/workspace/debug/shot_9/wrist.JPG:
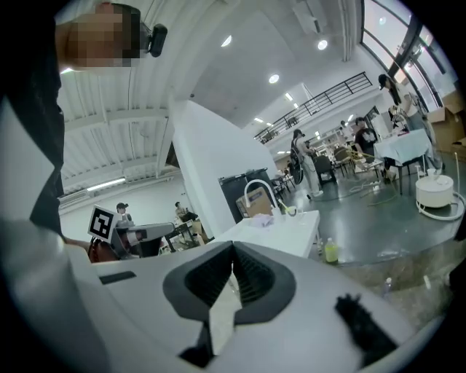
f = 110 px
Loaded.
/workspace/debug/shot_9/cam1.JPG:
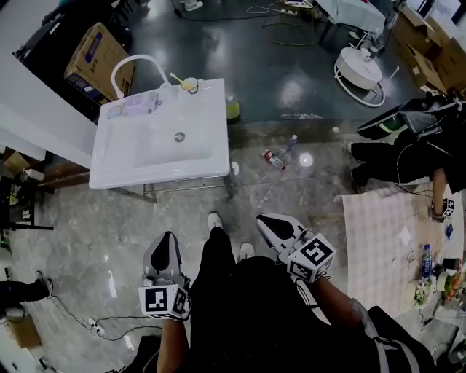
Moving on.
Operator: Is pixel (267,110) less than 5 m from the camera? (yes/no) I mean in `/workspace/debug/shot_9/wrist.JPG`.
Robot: No
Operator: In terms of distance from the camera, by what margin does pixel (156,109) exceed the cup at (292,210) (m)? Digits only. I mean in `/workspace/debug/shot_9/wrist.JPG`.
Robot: 0.79
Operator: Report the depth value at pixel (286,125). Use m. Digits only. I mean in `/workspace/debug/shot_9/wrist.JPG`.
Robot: 5.68
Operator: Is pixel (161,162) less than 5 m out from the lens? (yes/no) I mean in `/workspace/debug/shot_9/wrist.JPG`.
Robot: Yes
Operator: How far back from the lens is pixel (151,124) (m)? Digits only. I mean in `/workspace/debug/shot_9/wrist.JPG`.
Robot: 1.68
